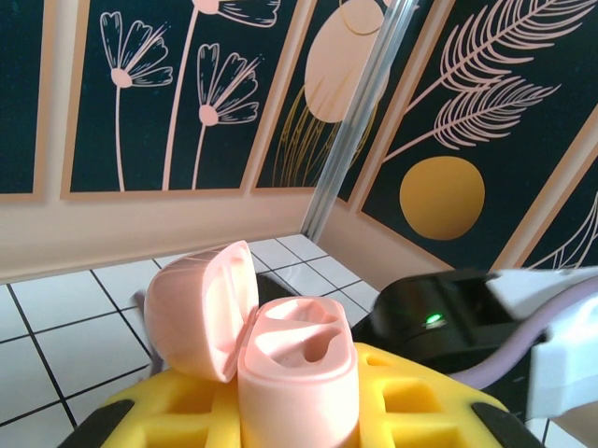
Check whether the distance from the camera to the point at (91, 303) is below 68 centimeters. Answer yes or no. Yes.
Which one is less deep in the scene, the point at (499, 301) or the point at (83, 133)? The point at (499, 301).
What depth would a depth sensor at the camera report for the point at (46, 377)? Approximately 38.3 centimeters.
Which is nearest the camera out of the point at (594, 343) and the point at (512, 215)? The point at (594, 343).
If I'm looking through this camera, how far away is the point at (329, 21)? Approximately 67.8 centimeters.
Measure how far the point at (512, 215) and the point at (83, 133) are from each other. Approximately 72.2 centimeters.
